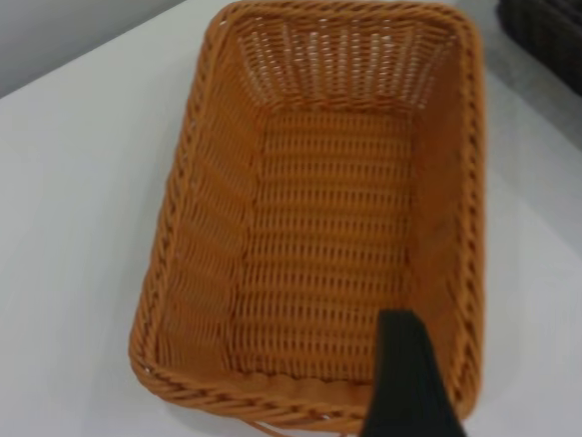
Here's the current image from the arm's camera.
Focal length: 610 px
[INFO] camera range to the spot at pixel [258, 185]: 493 mm
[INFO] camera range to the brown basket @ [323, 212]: 474 mm
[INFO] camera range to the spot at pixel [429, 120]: 478 mm
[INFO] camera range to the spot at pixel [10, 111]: 573 mm
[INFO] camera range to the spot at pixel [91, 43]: 637 mm
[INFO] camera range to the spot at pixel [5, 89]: 636 mm
